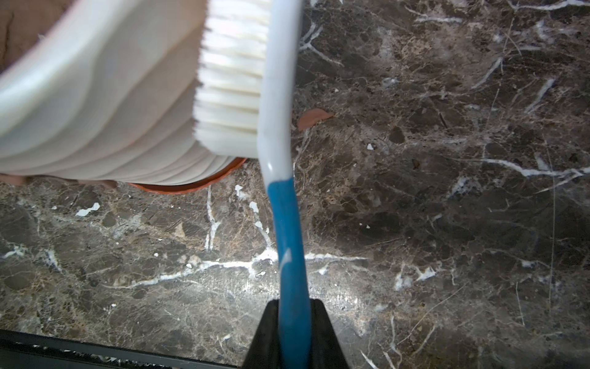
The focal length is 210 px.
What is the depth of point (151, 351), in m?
0.227
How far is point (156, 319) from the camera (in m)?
0.228
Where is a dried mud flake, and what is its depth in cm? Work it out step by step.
Pixel: (315, 116)
Opposite edges: (297, 124), (325, 110)
Size in pixels = √((325 - 297)² + (124 - 110)²) = 31 px
True size ≈ 3.4 cm
Distance from the camera = focal length × true size / size in pixels = 210 × 3.4 / 31 = 23.0 cm
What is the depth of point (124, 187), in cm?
23.7
